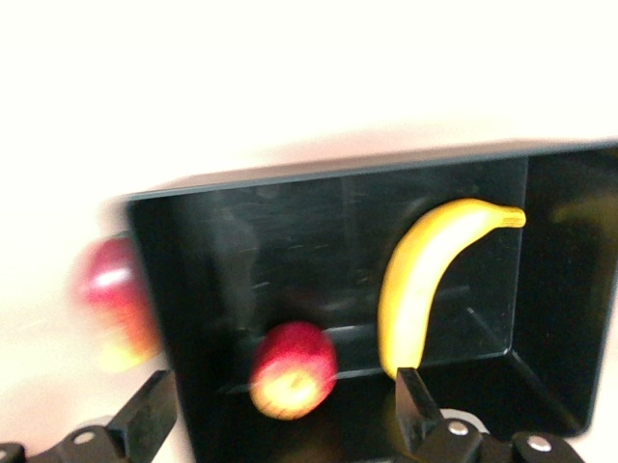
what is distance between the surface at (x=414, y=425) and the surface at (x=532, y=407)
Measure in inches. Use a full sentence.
The distance of the surface at (x=414, y=425) from the surface at (x=532, y=407) is about 10.8 in.

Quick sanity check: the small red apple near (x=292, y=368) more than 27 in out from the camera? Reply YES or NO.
NO.

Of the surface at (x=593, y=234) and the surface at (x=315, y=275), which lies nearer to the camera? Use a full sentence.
When the surface at (x=593, y=234) and the surface at (x=315, y=275) are compared by distance to the camera, the closer is the surface at (x=593, y=234).

